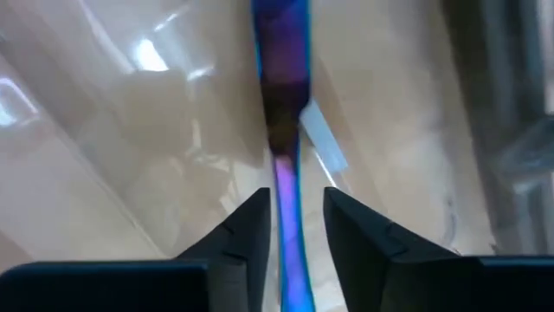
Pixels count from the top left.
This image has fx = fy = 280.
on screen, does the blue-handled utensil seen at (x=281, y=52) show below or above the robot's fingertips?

above

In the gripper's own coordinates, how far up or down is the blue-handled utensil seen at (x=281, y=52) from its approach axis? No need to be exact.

2 inches up

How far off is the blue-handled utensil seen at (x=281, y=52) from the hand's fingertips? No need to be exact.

approx 2 inches

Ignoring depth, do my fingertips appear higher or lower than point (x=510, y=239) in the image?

higher

